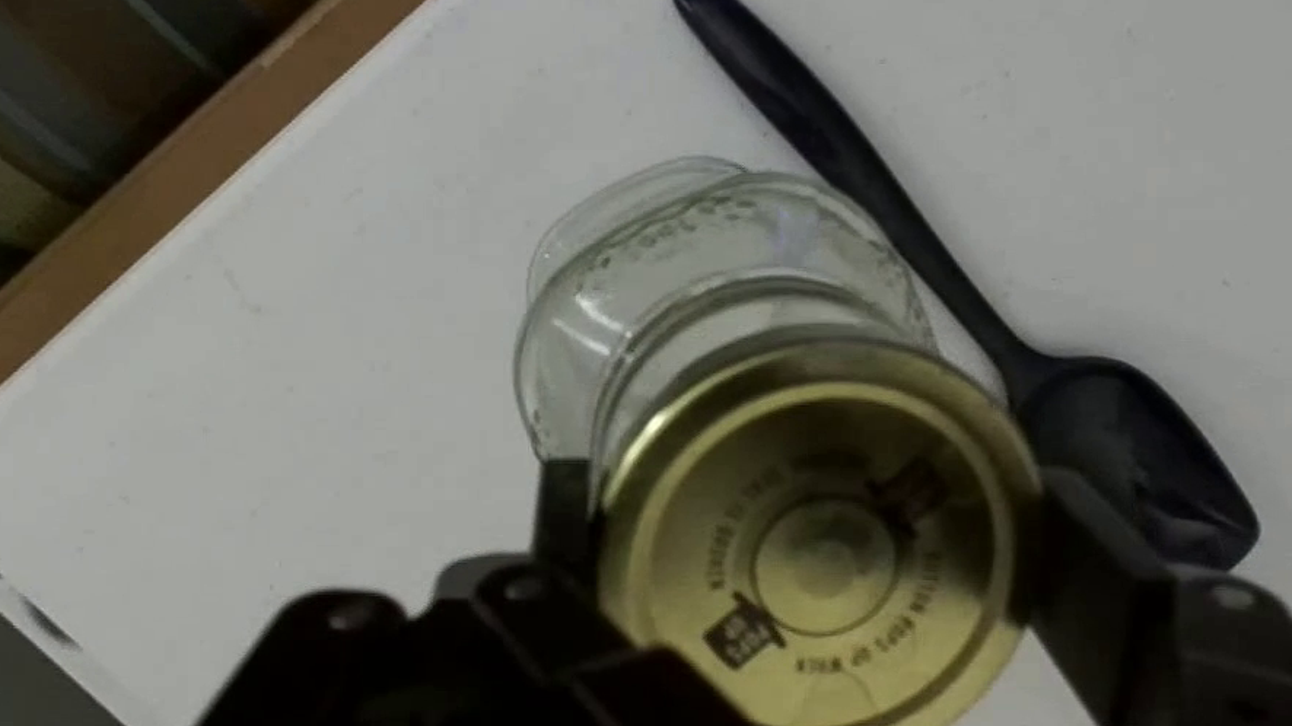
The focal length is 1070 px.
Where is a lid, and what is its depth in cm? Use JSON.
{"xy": [824, 484], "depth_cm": 15.3}
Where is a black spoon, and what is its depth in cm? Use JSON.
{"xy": [1108, 429], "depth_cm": 33.4}
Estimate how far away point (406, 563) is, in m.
0.37
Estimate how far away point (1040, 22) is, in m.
0.32
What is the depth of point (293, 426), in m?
0.35
